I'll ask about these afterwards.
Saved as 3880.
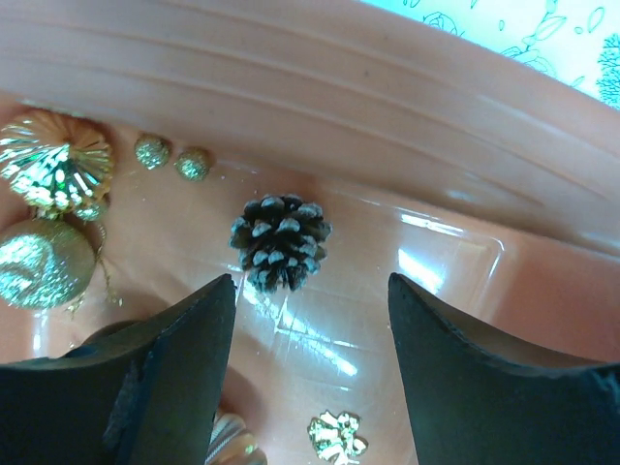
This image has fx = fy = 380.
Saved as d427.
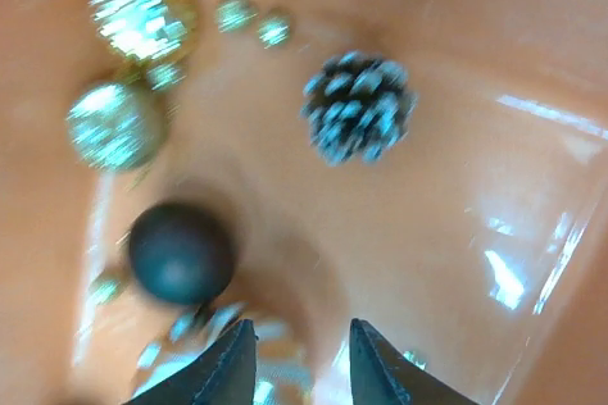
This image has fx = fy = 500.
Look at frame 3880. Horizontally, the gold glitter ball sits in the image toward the left.
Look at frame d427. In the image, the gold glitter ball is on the left.
